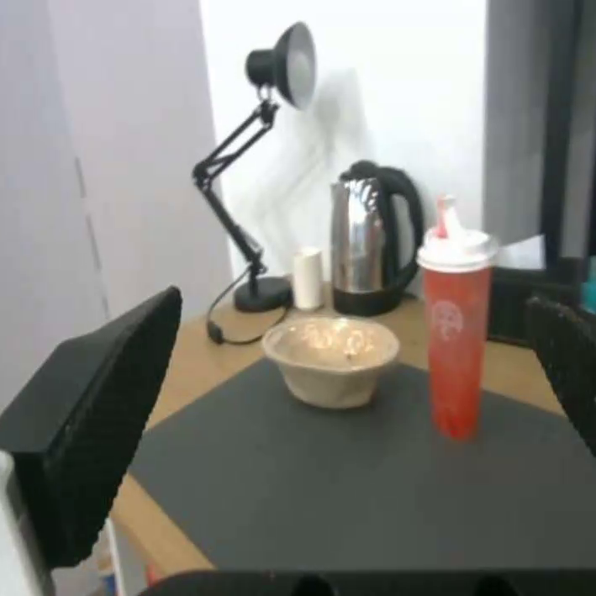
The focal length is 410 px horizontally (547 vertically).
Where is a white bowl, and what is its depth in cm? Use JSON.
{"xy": [317, 345], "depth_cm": 67.4}
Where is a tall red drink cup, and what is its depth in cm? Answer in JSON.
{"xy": [457, 255], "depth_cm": 45.4}
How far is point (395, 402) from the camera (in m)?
0.602
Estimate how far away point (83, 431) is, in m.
0.074
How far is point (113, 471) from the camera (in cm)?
8.5
